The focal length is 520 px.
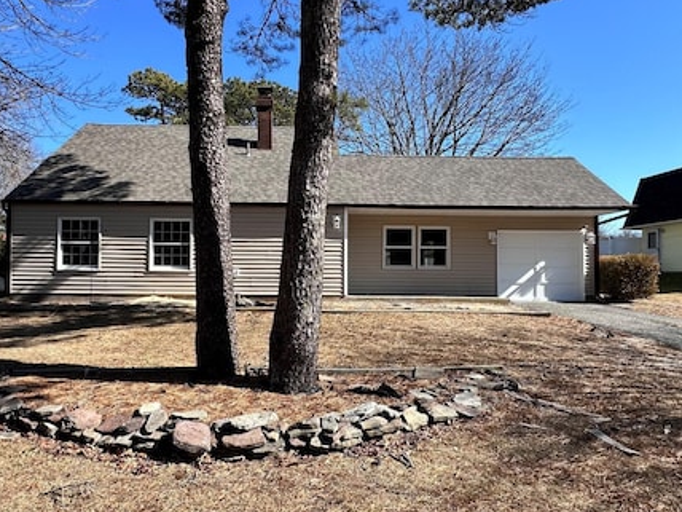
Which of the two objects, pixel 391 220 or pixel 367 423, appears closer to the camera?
pixel 367 423

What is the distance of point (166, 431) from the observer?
3.76 metres

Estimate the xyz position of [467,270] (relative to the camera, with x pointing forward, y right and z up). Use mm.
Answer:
(14987, 3547, -414)

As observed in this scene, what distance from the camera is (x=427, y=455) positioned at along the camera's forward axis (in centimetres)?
377

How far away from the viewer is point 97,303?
1221 cm

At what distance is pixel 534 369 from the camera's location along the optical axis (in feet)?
20.6

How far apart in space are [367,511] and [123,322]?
7.45 meters

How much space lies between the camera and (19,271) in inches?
498

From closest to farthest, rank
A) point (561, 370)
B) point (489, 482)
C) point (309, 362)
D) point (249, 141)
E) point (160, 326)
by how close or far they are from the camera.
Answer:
point (489, 482), point (309, 362), point (561, 370), point (160, 326), point (249, 141)

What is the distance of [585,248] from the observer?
50.4 ft

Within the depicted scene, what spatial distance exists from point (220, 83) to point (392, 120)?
66.9 feet

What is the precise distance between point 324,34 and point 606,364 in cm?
514

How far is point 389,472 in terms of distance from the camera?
348cm

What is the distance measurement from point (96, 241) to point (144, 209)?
1.49 metres

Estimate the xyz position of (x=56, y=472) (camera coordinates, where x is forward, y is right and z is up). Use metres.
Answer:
(3.33, -1.92, -1.46)

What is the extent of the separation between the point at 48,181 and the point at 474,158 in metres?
13.1

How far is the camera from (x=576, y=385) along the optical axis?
5.58 meters

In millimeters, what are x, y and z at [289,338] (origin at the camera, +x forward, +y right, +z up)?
(4850, -497, -783)

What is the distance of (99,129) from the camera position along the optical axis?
626 inches

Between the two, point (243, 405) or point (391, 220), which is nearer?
point (243, 405)

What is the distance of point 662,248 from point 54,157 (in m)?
25.3

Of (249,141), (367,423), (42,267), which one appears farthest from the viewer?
(249,141)

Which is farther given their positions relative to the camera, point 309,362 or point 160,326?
point 160,326
